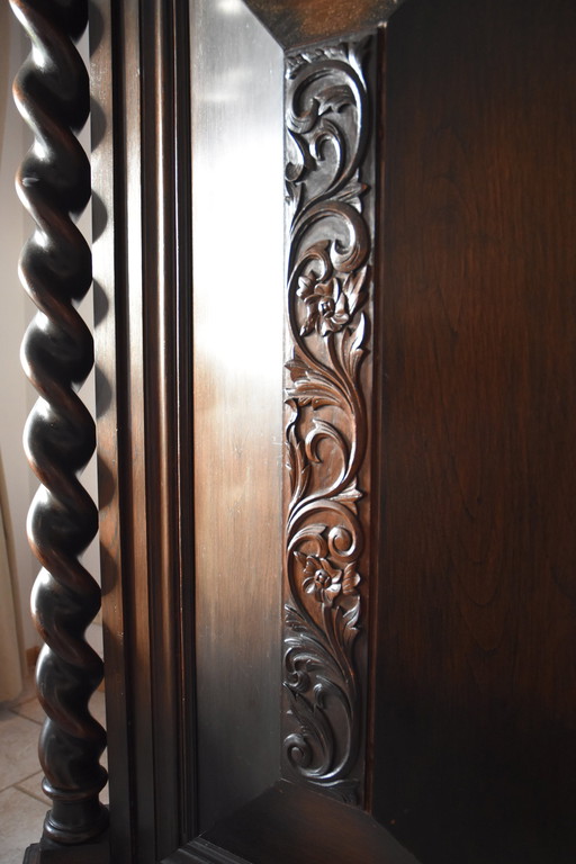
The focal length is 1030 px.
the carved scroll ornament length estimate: 19.4 in
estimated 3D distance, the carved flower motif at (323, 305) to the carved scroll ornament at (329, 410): 2.7 in
